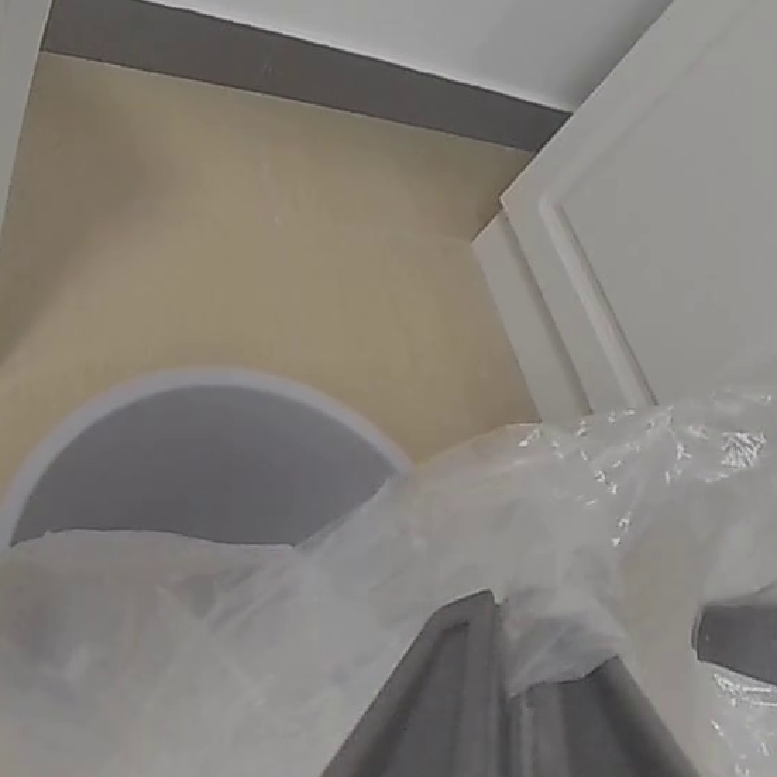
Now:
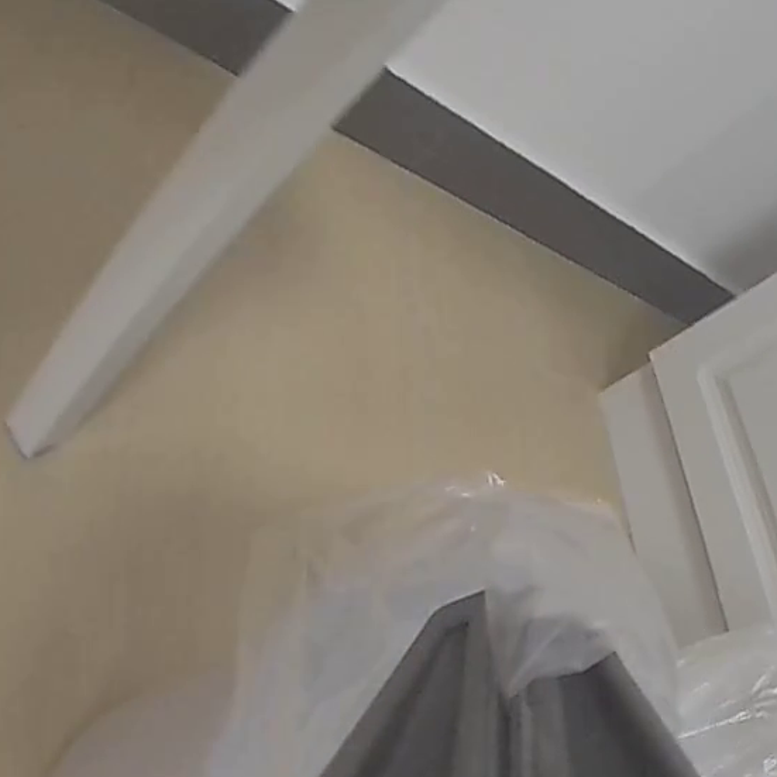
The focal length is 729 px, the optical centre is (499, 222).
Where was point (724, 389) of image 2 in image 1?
[559, 210]
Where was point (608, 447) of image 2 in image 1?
[485, 291]
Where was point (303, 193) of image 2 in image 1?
[145, 134]
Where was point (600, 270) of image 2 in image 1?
[464, 129]
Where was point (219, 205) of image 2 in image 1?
out of view
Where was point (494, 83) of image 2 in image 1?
out of view
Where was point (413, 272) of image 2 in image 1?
[266, 178]
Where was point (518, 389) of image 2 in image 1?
[385, 256]
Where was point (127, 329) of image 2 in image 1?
out of view
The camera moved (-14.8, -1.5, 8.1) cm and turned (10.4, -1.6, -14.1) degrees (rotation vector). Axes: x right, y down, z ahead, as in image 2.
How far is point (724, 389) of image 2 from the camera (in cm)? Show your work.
Same point in image 1: (559, 210)
Lens distortion: too large to triangulate
Depth ≈ 69.1 cm
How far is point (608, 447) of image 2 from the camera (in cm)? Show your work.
Same point in image 1: (485, 291)
Lens distortion: small
With the camera's turn undone = (485, 291) rotated by (-10.4, 1.6, 14.1) degrees = (472, 424)
Shift in x = 472 - 608 = -136 px
Pixels from centre = 472 - 499 = -27 px
Depth = (focal length * move right - pixels from centre * move ahead) / shift = (729 * (-14.8) - (-27) * 8.1) / (-136) = (-10789.2 - (-218.7)) / (-136) = -10570.5 / (-136) = 77.7 cm
